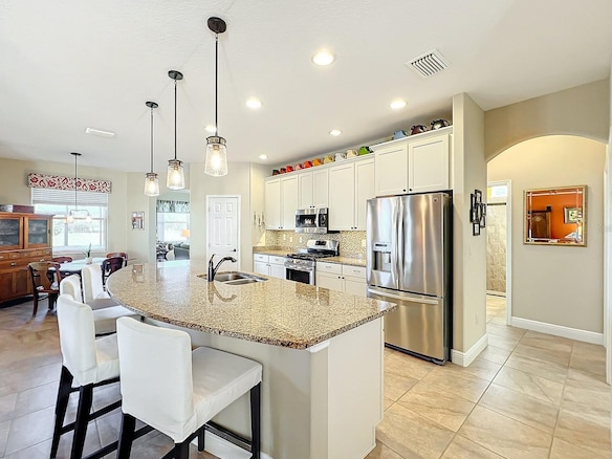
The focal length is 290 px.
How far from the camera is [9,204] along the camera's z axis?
17.1ft

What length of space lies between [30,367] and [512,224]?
595 centimetres

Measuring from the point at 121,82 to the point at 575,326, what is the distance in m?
5.62

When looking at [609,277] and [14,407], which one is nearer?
[14,407]

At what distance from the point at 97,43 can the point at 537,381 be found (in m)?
4.47

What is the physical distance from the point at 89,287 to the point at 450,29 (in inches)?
140

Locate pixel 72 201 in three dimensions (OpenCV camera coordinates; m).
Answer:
(-4.91, -0.59, 5.98)

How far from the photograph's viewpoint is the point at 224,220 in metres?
5.73

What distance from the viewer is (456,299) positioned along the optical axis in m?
2.96

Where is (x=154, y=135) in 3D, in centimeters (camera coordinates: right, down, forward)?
(-215, -134, 405)

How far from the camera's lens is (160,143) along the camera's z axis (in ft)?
14.5

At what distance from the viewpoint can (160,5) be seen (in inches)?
64.6

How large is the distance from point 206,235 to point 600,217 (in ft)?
19.5

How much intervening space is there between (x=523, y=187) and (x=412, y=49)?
3.02 metres

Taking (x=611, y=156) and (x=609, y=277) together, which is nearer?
(x=611, y=156)

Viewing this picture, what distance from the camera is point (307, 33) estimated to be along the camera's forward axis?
1890 mm

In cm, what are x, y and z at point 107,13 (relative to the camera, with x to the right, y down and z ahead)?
(-118, -129, 169)

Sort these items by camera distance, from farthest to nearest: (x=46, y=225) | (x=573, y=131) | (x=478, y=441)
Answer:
(x=46, y=225), (x=573, y=131), (x=478, y=441)

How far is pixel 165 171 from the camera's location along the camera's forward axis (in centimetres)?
683

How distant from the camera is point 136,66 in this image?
2271 mm

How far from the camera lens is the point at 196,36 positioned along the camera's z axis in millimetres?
1913

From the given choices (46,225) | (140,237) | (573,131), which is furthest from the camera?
(140,237)

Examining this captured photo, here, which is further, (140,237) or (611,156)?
(140,237)
